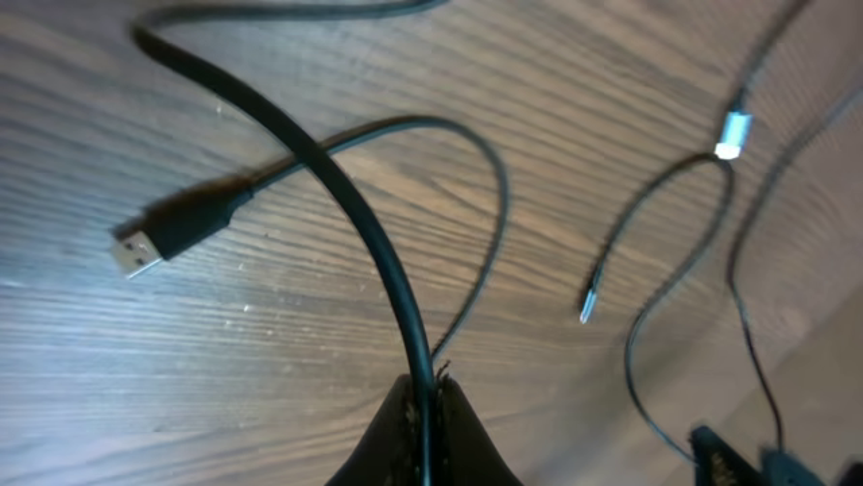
- What would the USB plug at pixel column 135, row 250 measure tip to tip?
- 54 mm
- Estimate the USB plug at pixel column 135, row 250's real width, not how big it looks in the image.
- 18 mm
